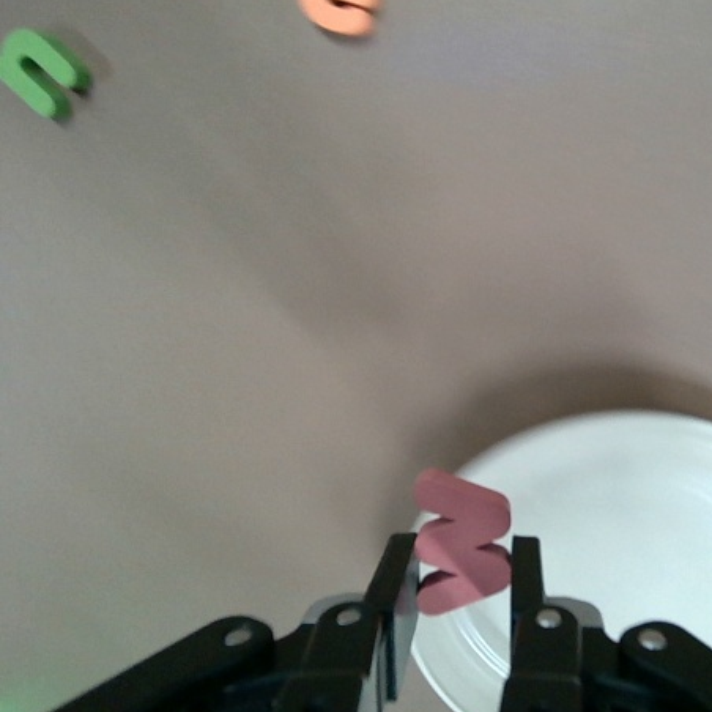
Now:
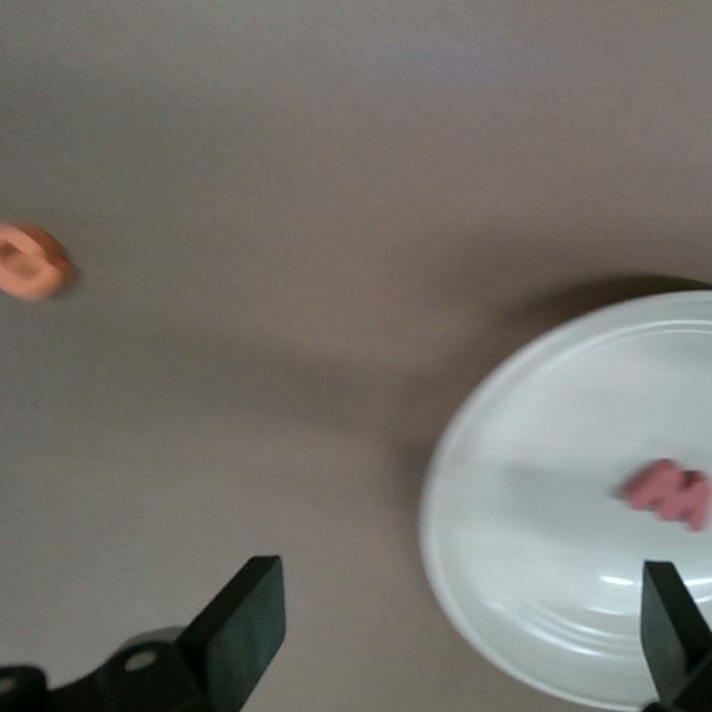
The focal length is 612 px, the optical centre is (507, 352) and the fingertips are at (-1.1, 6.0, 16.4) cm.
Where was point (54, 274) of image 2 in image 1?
[358, 20]
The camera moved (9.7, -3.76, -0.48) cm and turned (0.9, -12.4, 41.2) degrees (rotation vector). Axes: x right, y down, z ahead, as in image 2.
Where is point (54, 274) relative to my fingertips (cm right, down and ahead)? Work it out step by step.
Same point in image 1: (358, 20)
Lens distortion: small
With the camera's turn undone = (358, 20) rotated by (-0.9, 12.4, -41.2) degrees = (319, 176)
Disparity in x = 319 - 54 = 265 px
Pixels from centre = 319 - 507 = -188 px
Depth = (focal length * move right - pixels from centre * move ahead) / disparity = (612 * 9.7 - (-188) * (-0.48)) / 265 = (5936.4 - 90.24) / 265 = 5846.16 / 265 = 22.1 cm
Right of the camera ≈ -16.6 cm
Down from the camera ≈ -2.8 cm
Offset = (right, down, depth) - fingertips = (-16.6, -2.8, 22.1) - (-1.1, 6.0, 16.4) = (-15.5, -8.8, 5.7) cm
Between the fingers? no
